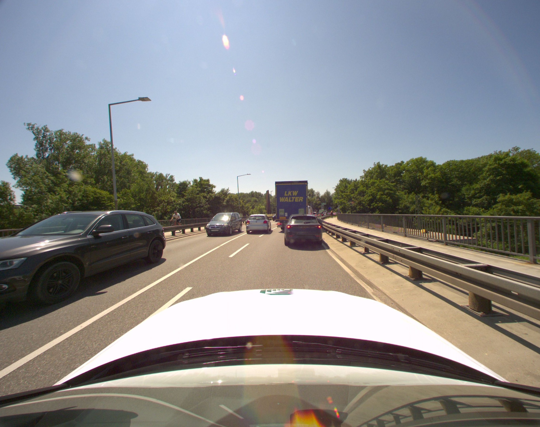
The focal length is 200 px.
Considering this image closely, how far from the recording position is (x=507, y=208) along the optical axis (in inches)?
1404

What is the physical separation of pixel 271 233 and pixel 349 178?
219 feet

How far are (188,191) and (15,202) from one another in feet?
81.3

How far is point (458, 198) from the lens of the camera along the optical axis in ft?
180

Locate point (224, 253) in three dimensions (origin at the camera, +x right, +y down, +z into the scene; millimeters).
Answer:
(-1839, 1534, 7593)

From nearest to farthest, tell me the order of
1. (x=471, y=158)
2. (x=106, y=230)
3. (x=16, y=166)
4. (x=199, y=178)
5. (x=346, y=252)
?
1. (x=106, y=230)
2. (x=346, y=252)
3. (x=199, y=178)
4. (x=16, y=166)
5. (x=471, y=158)

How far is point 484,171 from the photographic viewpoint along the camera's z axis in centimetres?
5623

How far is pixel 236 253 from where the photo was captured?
7537mm

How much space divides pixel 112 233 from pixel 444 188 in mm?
81355

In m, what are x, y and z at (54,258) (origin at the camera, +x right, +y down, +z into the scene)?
(-3.92, 0.81, 3.60)

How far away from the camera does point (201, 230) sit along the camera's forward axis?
17.2m

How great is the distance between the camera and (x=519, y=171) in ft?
157

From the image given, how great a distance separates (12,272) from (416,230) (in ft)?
36.8

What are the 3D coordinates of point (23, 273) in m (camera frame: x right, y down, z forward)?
(-4.11, 1.00, 3.32)

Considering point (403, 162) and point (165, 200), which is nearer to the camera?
point (165, 200)

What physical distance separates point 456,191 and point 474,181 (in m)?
5.98

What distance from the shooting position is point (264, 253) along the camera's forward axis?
7448 mm

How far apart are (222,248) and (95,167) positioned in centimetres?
5993

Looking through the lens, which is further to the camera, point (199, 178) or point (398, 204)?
point (398, 204)

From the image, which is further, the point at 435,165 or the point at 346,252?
the point at 435,165

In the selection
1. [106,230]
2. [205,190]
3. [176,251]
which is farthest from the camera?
[205,190]

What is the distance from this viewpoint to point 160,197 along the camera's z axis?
43935 millimetres

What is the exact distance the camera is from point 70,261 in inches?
149
